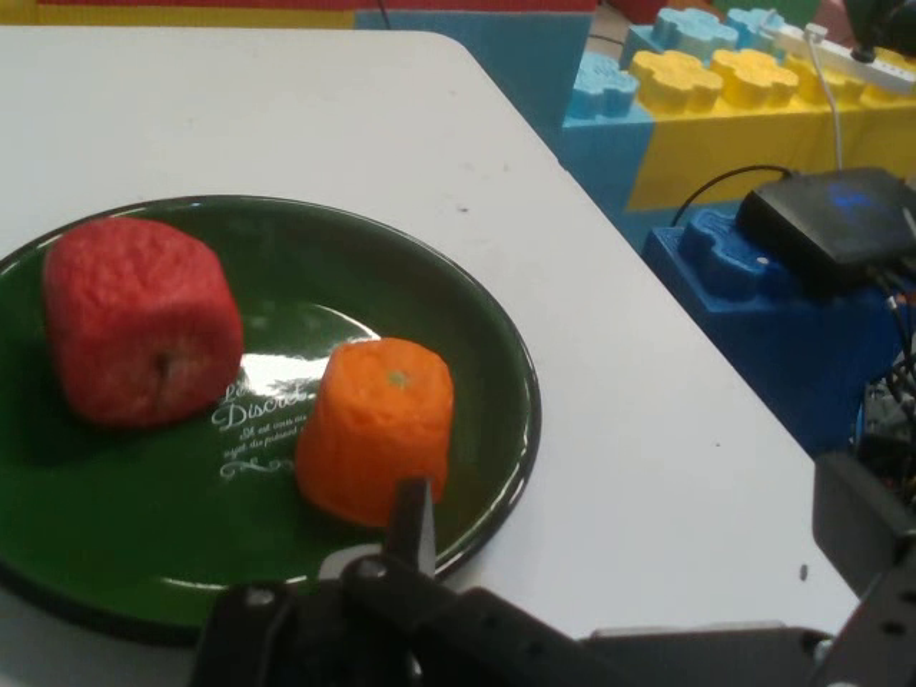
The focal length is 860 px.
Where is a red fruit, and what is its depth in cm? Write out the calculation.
Location: (138, 322)
Endpoints: (134, 218), (153, 426)
Size in the image = √((153 - 134)² + (426 - 218)²) = 209 px
Actual size ≈ 7.8 cm
Depth = focal length · actual size / size in the image = 860 · 7.8 / 209 = 32.1 cm
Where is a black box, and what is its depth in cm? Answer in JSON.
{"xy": [837, 215], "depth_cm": 93.9}
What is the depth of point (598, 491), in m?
0.357
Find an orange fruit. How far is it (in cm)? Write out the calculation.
Location: (379, 427)
Endpoints: (364, 526), (386, 338)
Size in the image = √((386 - 364)² + (526 - 338)²) = 189 px
Actual size ≈ 6.9 cm
Depth = focal length · actual size / size in the image = 860 · 6.9 / 189 = 31.4 cm
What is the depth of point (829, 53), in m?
1.371
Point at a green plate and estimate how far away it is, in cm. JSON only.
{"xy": [359, 264], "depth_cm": 40.7}
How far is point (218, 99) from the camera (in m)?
0.540
